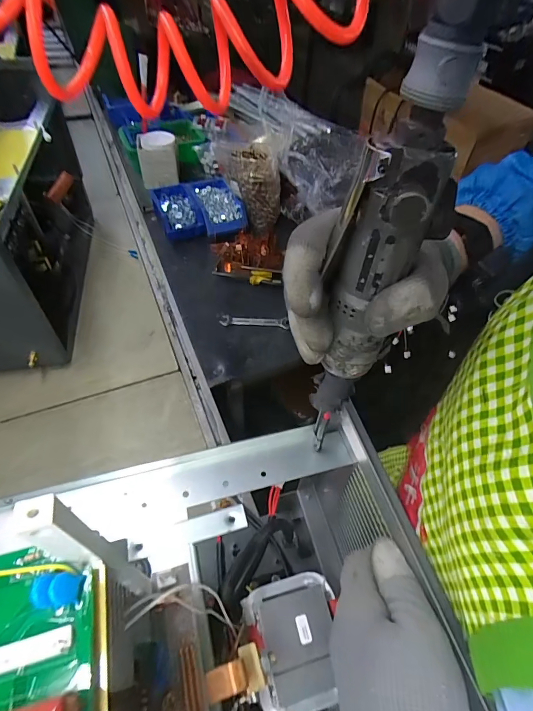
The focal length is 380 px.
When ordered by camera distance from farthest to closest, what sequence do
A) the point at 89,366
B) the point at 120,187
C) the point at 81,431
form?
the point at 120,187 > the point at 89,366 > the point at 81,431

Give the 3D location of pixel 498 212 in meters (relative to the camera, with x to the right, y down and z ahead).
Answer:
(0.185, -0.114, 0.299)

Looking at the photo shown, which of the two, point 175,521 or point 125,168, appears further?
point 125,168

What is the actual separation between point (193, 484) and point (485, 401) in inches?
9.46

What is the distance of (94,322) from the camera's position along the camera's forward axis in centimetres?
82.2

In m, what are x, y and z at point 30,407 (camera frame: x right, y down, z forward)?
(-0.429, 0.095, 0.683)

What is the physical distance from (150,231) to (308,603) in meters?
0.933

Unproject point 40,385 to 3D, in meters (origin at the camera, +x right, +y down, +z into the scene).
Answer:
(-0.427, 0.057, 0.710)

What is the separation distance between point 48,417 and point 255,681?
577mm

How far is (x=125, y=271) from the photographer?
93.3cm

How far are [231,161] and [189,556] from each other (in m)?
0.908

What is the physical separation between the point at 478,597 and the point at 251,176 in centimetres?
92.7

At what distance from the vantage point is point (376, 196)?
0.576 feet

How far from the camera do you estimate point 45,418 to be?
66.8cm

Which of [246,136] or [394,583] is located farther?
[246,136]

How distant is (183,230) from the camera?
3.149 ft

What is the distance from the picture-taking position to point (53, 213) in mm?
922

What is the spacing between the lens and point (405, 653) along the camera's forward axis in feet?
0.621

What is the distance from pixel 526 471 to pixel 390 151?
14.6 cm

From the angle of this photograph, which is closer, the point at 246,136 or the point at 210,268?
the point at 210,268

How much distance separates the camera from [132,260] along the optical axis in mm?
950

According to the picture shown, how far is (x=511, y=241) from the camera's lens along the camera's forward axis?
30.1 cm

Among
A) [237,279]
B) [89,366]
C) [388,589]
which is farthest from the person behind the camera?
[237,279]
